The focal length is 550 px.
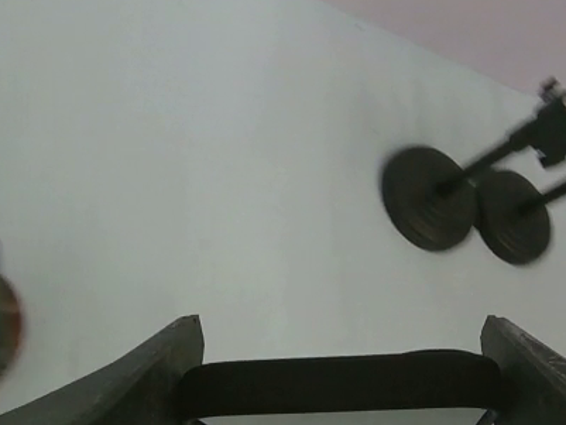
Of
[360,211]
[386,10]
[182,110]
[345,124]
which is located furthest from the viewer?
[386,10]

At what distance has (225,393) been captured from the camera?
0.396 ft

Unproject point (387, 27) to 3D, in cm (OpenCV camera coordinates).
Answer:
(11.5, -20.2, 60.8)

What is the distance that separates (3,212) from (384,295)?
0.289m

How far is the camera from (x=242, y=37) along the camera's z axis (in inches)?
20.28

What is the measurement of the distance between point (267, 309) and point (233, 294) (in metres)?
0.029

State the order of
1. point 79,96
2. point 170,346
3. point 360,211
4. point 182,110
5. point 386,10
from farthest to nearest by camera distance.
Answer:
point 386,10 > point 360,211 > point 182,110 > point 79,96 > point 170,346

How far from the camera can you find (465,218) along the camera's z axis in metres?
0.533

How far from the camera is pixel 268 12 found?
1.780 feet

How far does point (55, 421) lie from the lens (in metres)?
0.087

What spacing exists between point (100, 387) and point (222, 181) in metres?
0.348

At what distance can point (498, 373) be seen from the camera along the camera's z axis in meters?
0.118

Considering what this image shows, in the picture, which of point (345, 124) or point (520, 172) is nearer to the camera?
point (345, 124)

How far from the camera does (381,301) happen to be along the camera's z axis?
1.525 feet

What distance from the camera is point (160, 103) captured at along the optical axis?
0.449 meters

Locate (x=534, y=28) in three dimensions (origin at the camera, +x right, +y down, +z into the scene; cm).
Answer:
(27.8, -20.4, 59.5)

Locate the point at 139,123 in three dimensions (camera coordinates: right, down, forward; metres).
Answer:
(-0.106, -0.066, 0.434)

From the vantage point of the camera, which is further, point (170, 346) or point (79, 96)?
point (79, 96)

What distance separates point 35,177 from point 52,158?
0.018 metres

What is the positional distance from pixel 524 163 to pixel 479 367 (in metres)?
0.583

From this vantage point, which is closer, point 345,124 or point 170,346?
point 170,346

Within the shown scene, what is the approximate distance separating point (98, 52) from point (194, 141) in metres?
0.095

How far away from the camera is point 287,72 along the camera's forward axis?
0.523 meters
